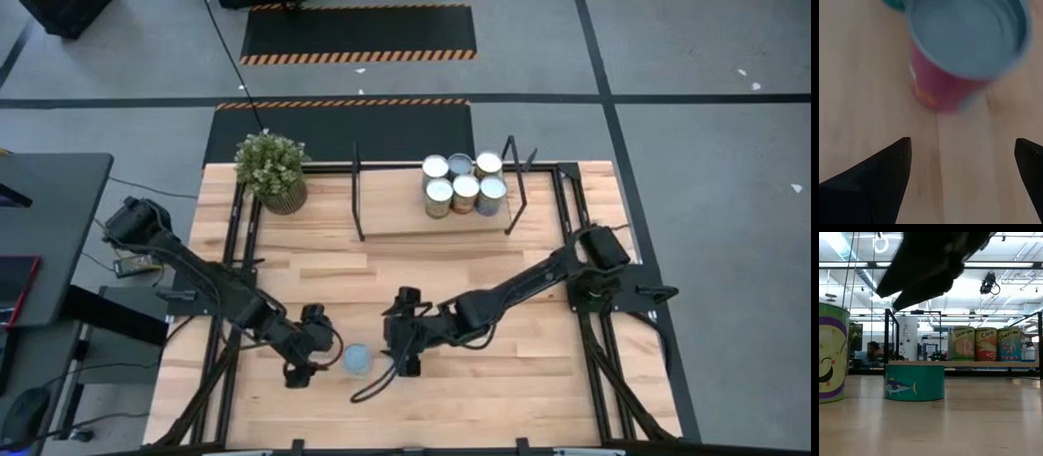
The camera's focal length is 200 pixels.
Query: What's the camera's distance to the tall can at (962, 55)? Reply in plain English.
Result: The z-distance from the camera to the tall can at (962, 55) is 10.9 cm.
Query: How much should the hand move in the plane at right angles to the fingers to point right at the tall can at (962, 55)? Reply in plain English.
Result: The planar move that aligns the end effector with the tall can at (962, 55) is 0.2 cm to the left and 4.8 cm up.
